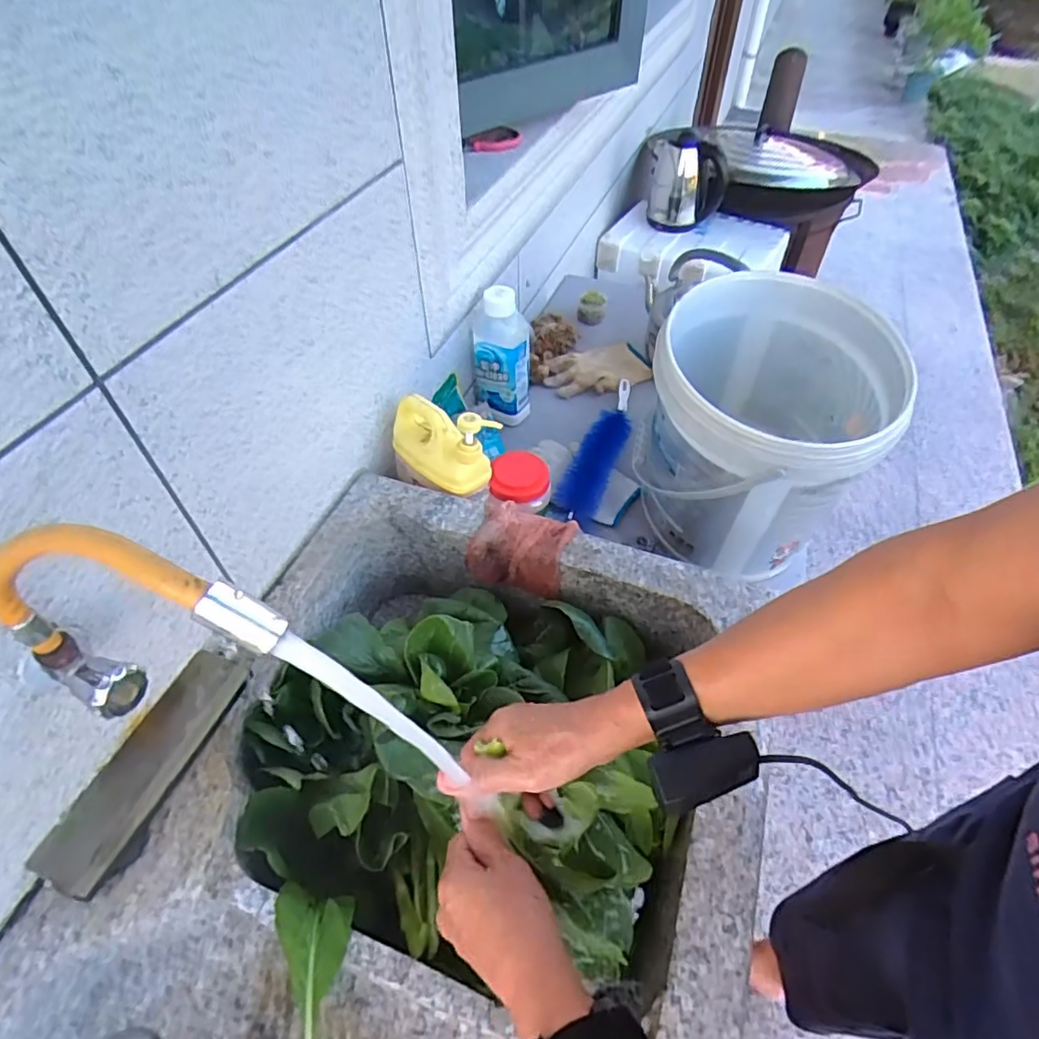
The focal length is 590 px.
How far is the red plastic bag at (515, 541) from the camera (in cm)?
71.8
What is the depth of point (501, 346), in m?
0.950
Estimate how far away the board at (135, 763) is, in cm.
51.1
